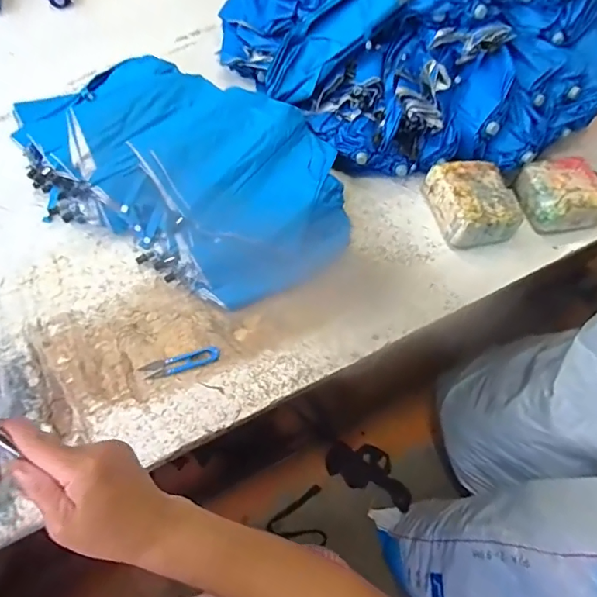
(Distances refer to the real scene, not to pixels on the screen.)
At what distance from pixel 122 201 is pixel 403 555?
3.371 ft

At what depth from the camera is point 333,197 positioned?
777mm

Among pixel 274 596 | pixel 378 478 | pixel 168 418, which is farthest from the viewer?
pixel 378 478

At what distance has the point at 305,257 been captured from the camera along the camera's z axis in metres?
0.74

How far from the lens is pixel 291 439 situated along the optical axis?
1.31 metres

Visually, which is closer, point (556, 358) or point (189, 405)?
point (189, 405)

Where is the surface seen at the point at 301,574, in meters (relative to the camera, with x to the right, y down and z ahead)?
(0.002, 0.206, 0.337)

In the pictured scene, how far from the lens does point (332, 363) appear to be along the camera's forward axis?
0.69m

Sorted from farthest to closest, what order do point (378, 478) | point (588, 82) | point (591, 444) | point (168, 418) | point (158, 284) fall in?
point (378, 478)
point (591, 444)
point (588, 82)
point (158, 284)
point (168, 418)

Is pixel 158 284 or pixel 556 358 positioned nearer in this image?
pixel 158 284

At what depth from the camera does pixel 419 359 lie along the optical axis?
1.34m

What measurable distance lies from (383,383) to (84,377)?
2.949 ft

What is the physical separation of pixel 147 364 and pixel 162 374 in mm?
28

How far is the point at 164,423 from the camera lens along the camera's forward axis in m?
0.63

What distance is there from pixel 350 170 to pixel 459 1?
0.34m

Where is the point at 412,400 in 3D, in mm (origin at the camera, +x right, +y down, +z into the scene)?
(340, 308, 1377)

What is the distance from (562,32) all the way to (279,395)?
84.9 cm

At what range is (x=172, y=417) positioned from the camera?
638 millimetres

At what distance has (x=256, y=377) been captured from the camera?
674 millimetres

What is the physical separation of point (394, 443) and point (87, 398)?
978 mm

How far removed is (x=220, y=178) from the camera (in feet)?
2.53

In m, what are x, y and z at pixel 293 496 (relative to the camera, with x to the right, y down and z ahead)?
(-0.015, 0.566, 1.296)

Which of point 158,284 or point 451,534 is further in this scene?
point 451,534
